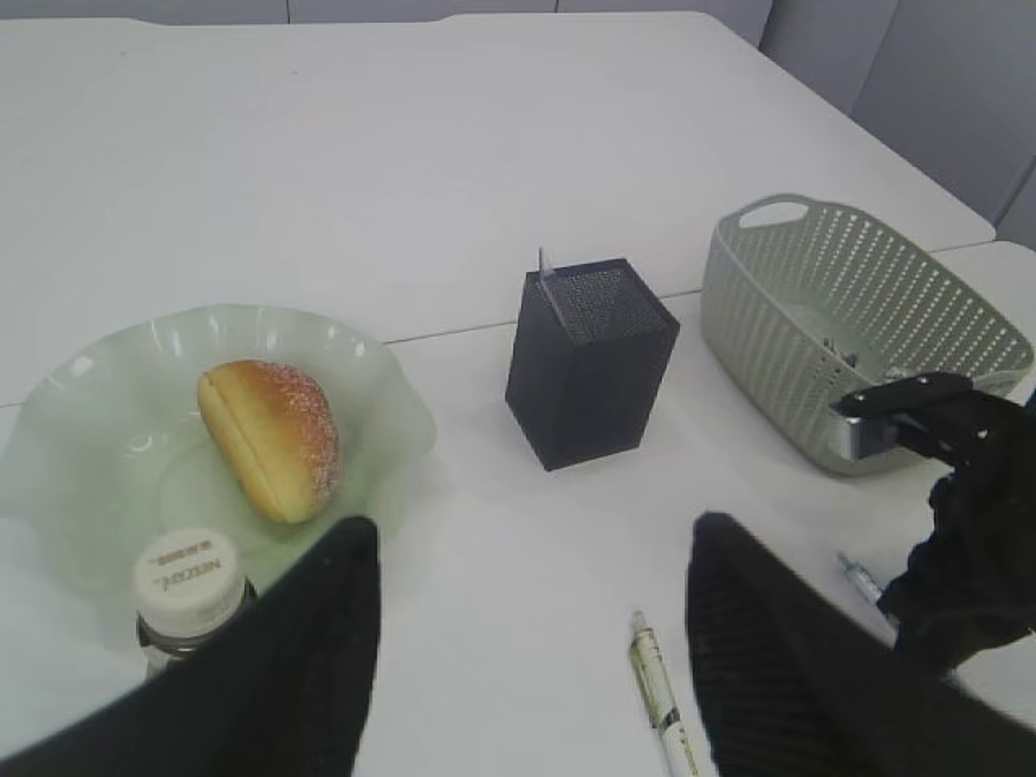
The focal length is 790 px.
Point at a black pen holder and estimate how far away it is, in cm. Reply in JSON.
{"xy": [594, 339], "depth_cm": 44.6}
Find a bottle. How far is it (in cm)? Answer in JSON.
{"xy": [191, 590], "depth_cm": 24.7}
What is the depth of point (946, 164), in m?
1.120
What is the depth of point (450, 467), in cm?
50.6
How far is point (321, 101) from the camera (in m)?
0.845
